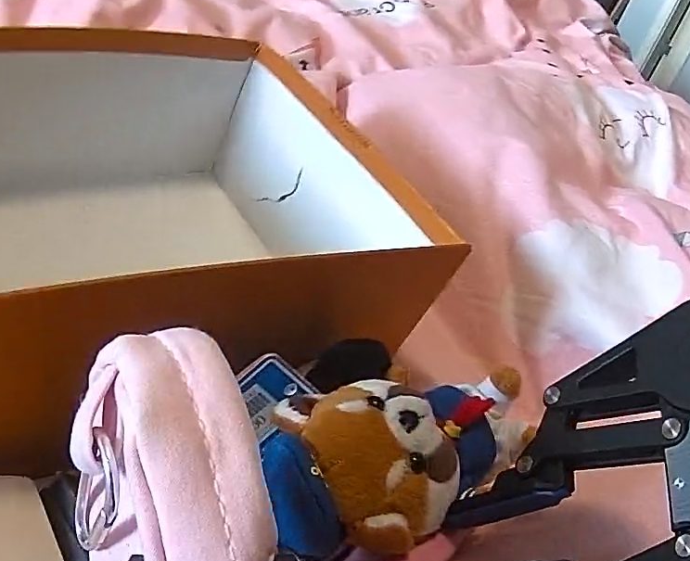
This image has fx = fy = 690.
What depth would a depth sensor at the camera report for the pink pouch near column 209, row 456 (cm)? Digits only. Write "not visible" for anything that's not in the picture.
13.8
